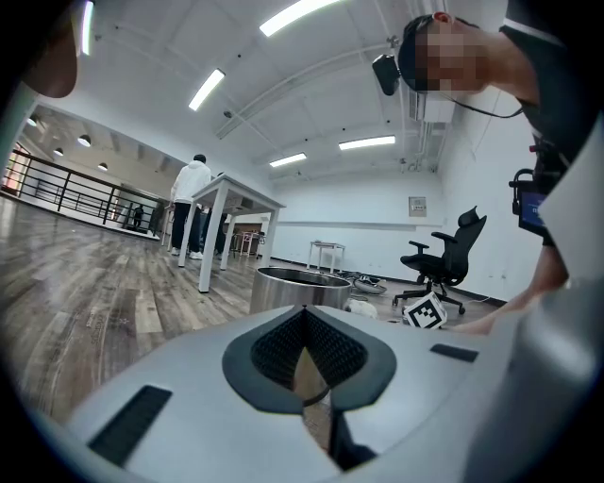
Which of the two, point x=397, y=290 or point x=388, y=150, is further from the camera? point x=388, y=150
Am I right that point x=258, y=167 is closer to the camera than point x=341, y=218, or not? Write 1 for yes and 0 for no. 0
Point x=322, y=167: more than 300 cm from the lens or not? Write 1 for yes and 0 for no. 1
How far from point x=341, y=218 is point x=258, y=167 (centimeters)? 354
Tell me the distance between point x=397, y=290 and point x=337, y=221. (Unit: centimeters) 269
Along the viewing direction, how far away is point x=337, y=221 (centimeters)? 426
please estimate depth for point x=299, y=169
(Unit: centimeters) 481
